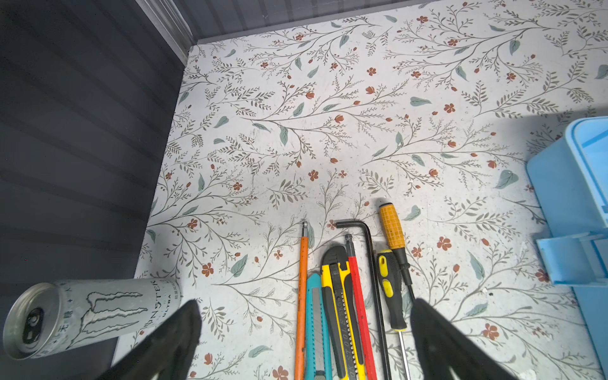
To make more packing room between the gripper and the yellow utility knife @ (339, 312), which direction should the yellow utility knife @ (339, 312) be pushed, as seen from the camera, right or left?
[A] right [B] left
[A]
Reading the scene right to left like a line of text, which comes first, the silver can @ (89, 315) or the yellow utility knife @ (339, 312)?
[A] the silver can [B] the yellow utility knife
[B]
